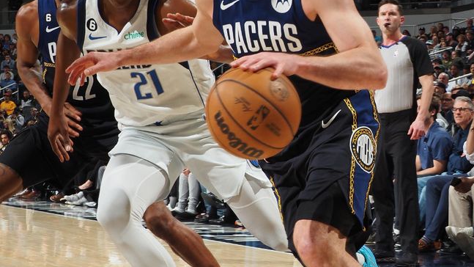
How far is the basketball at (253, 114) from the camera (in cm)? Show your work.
Edge pixels: (205, 114), (301, 114)
True size ≈ 28.7 cm
Size in the image = 301 − 205 = 96 px
Focal length ≈ 780 px
Distance = focal length × true size ÷ size in the image = 780 × 28.7 ÷ 96 = 233.2 cm
